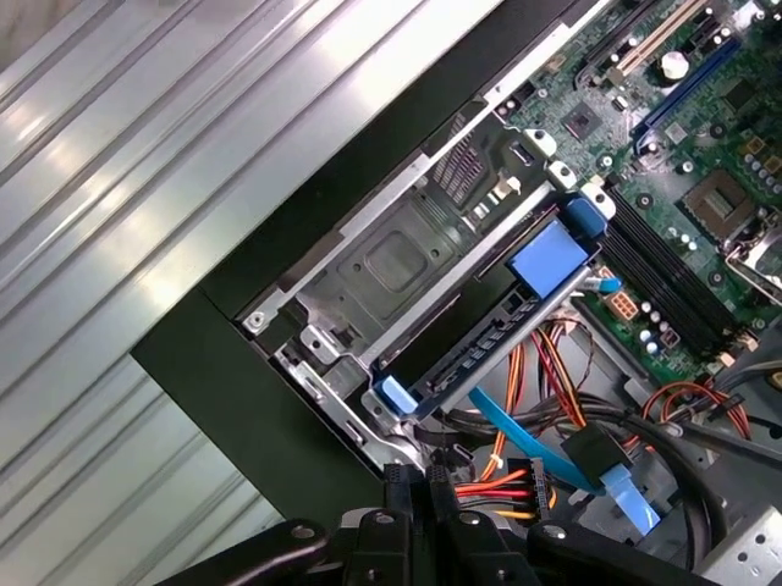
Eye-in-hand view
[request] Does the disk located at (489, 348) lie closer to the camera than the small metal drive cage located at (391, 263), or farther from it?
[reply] closer
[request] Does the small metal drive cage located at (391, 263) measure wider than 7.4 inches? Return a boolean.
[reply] false
